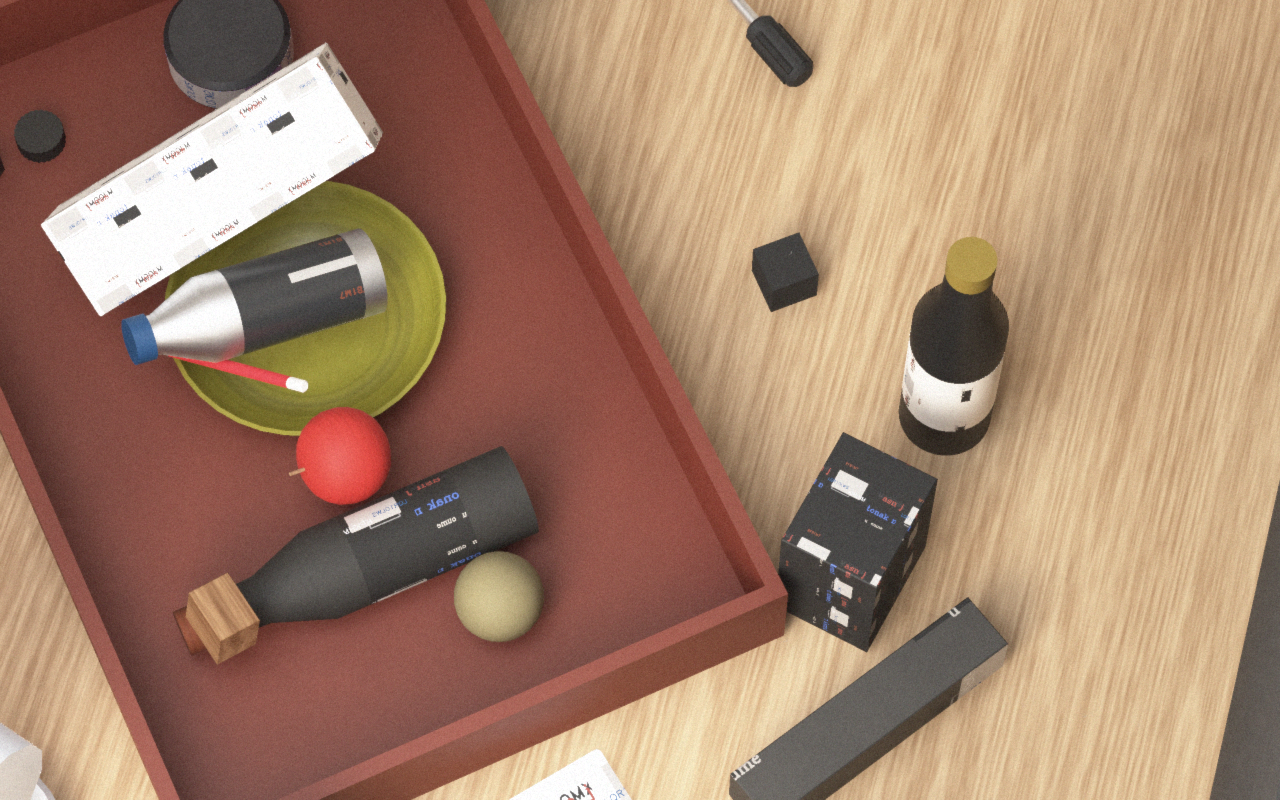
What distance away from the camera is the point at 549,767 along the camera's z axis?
240.3 cm

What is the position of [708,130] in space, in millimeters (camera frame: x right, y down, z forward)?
(46, -181, 2581)

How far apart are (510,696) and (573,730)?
0.045 metres

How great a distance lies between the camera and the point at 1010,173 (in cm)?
256.8

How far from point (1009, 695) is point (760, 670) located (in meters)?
0.157

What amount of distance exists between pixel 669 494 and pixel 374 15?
404mm

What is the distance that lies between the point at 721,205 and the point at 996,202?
0.183 m

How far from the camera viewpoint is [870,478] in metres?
2.355

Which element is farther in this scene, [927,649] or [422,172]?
[422,172]

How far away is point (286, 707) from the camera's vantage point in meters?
2.416

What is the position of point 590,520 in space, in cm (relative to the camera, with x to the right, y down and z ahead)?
(-3.2, 7.7, 246.6)

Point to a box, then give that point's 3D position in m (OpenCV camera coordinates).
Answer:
(875, 711), at (0.145, 0.192, 2.372)

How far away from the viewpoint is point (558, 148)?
2492mm

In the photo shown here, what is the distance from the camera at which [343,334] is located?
2514 mm

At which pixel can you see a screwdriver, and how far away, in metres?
(775, 46), 2.581 metres

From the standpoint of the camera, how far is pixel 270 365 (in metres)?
2.505

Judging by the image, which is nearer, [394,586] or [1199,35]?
[394,586]

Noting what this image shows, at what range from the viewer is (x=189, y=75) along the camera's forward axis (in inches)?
100.68
